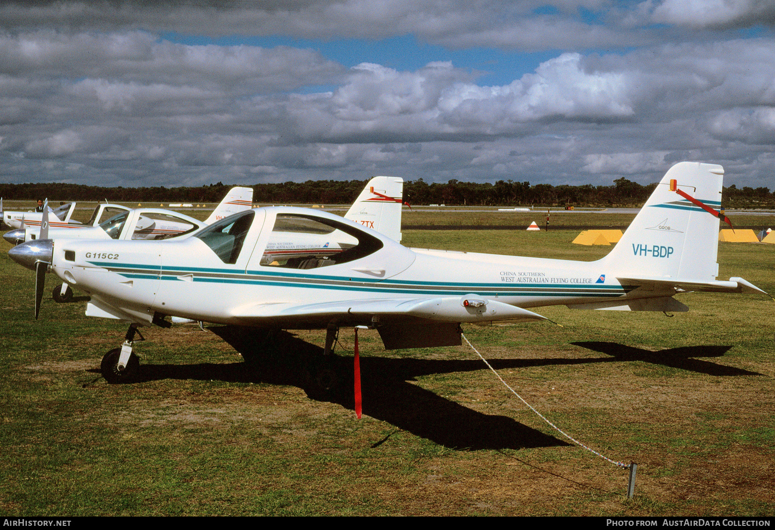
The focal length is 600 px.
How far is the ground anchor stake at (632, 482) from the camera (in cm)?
444.9
